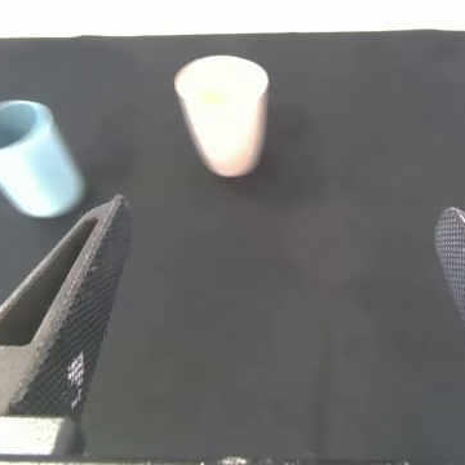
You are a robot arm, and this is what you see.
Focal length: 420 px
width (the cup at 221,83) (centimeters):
7.7
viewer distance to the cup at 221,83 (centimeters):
42.4
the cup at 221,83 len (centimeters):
12.0
